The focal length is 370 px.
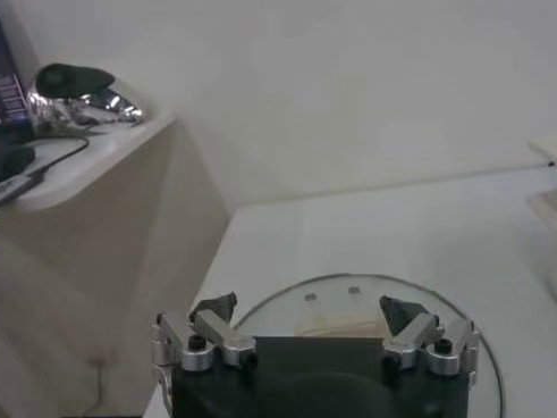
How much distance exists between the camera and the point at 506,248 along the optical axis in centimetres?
47.8

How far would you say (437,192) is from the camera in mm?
633

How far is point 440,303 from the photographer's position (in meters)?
0.417

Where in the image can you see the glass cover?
(305, 300)

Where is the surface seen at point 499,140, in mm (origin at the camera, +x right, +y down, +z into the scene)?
(388, -120, 633)

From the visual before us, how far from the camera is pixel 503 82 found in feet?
1.939

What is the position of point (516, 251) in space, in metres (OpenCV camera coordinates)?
(0.310, 0.055, 0.467)

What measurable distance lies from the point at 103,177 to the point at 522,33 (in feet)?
2.602

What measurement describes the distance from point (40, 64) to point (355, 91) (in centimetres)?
56.2

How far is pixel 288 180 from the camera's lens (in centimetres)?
72.1

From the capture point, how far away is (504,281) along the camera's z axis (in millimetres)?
428

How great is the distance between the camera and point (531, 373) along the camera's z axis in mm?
326

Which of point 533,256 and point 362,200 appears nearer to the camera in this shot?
point 533,256

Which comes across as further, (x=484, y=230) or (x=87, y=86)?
(x=87, y=86)

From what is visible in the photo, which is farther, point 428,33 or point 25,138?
point 25,138

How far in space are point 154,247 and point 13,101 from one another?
374 millimetres

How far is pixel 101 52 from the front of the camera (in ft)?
2.155

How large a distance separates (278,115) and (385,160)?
0.692ft
